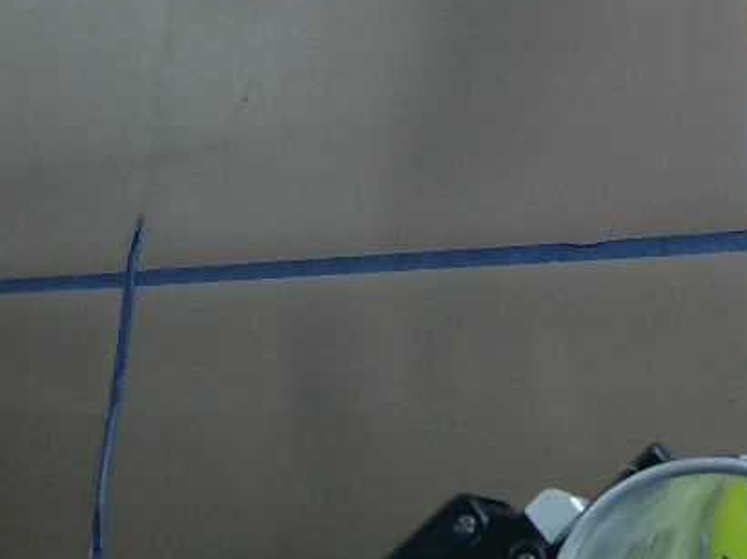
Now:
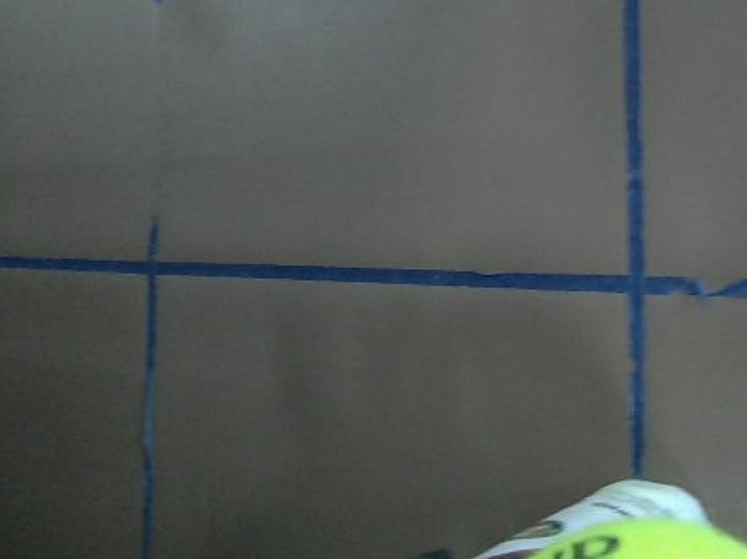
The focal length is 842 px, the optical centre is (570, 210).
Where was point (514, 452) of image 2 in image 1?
[624, 458]
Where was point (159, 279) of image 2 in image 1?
[138, 291]
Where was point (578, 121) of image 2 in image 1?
[696, 63]
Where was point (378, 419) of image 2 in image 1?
[434, 435]
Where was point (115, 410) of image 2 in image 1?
[61, 460]
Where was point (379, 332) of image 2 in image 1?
[438, 326]
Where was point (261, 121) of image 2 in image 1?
[290, 96]
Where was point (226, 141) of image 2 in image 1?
[243, 122]
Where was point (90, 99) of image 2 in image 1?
[67, 90]
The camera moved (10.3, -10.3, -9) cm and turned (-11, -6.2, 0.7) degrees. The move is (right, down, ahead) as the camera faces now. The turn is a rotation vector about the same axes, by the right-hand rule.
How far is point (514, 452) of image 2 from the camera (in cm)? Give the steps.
Same point in image 1: (624, 458)
Lens distortion: small
With the camera's turn undone = (624, 458) rotated by (11, 6.2, -0.7) degrees = (715, 290)
Shift in x = 715 - 514 = 201 px
Pixels from centre = 715 - 570 = 145 px
Depth = (focal length * move right - pixels from centre * move ahead) / shift = (842 * 10.3 - 145 * (-9)) / 201 = (8672.6 - (-1305)) / 201 = 9977.6 / 201 = 49.6 cm
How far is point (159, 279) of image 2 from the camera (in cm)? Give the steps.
Same point in image 1: (138, 291)
Lens distortion: small
With the camera's turn undone = (138, 291) rotated by (11, 6.2, -0.7) degrees = (248, 133)
Shift in y = 133 - 279 = -146 px
Pixels from centre = 133 - 210 = -77 px
Depth = (focal length * move down - pixels from centre * move ahead) / shift = (842 * (-10.3) - (-77) * (-9)) / (-146) = (-8672.6 - 693) / (-146) = -9365.6 / (-146) = 64.1 cm
